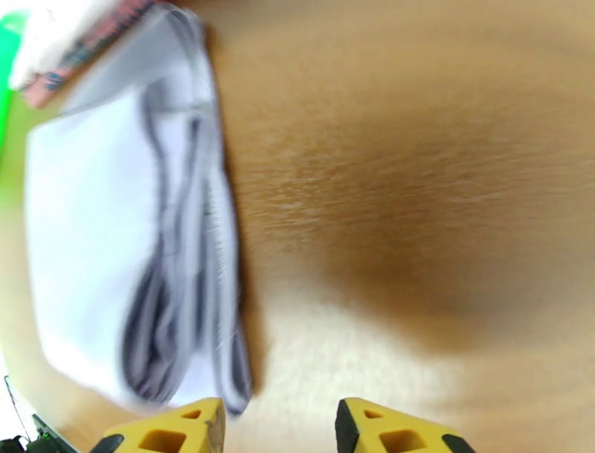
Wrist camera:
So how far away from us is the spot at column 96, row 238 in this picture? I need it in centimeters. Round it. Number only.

19

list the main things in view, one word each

cloth, table, gripper

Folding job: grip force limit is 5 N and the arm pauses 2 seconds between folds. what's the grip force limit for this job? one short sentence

The grip force limit is 5 N.

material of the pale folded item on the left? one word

Fabric

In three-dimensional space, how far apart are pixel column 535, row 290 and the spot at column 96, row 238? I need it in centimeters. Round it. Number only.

26

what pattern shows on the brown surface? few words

streaky wood grain

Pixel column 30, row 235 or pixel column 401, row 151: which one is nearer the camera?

pixel column 401, row 151

